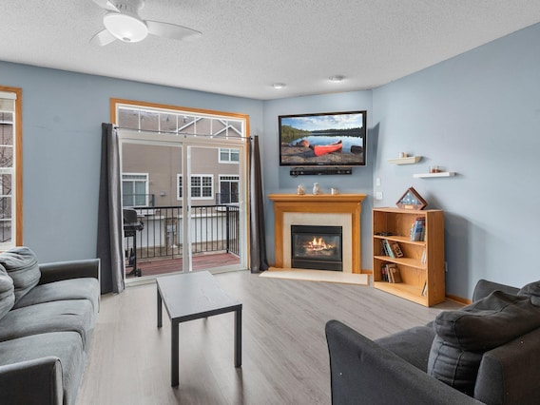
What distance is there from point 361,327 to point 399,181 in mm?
2175

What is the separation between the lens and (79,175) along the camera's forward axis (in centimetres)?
370

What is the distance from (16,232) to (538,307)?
467 centimetres

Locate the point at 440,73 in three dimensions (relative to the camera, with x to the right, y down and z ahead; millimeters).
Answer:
(2056, -1550, 3364)

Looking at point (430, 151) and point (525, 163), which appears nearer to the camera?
point (525, 163)

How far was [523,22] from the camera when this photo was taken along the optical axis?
2.50 metres

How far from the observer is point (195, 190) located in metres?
4.46

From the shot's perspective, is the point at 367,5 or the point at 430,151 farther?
the point at 430,151

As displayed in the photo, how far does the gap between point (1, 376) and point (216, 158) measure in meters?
3.68

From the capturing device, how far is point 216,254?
5.38 metres

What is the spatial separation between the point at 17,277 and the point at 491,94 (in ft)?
15.1

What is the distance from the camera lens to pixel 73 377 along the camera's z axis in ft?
5.07

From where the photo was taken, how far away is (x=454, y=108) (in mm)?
3220

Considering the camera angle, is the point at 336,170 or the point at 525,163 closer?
the point at 525,163

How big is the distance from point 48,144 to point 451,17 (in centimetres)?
445

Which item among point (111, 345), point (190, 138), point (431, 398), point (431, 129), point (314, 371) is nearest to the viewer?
point (431, 398)

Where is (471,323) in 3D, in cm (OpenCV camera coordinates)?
(74, 44, 102)

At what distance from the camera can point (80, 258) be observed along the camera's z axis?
372cm

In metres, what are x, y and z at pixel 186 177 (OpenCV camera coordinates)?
(-1.24, -0.38, 4.35)

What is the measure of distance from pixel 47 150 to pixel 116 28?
7.07 feet

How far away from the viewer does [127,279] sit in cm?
413

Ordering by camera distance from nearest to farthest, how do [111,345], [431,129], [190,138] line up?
[111,345], [431,129], [190,138]

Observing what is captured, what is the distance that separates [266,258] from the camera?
4.76m
